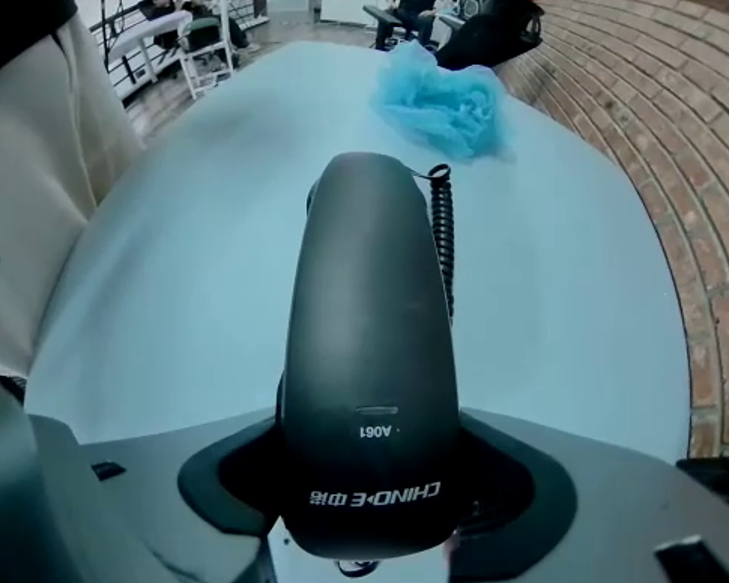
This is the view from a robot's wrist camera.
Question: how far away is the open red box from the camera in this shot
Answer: I don't see any open red box in this image.

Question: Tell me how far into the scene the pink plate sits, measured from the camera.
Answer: I can't answer that: there isn't a pink plate in the photo.

